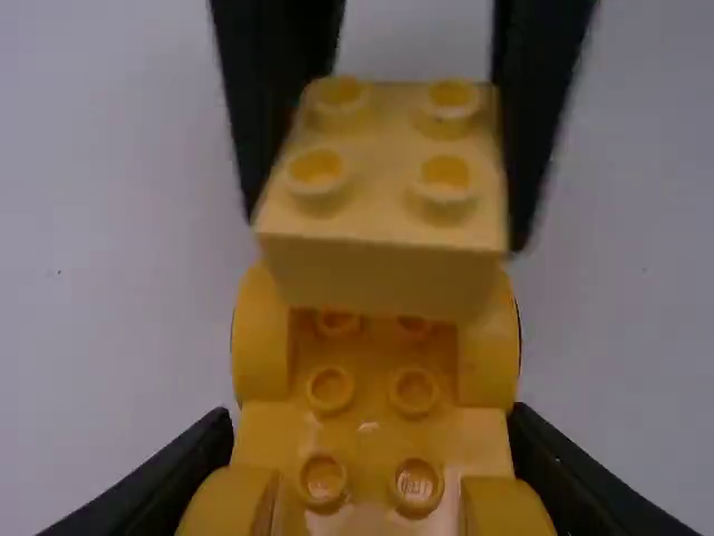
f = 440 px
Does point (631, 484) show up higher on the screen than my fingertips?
no

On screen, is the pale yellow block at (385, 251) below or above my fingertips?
above

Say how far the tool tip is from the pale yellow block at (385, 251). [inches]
2.0

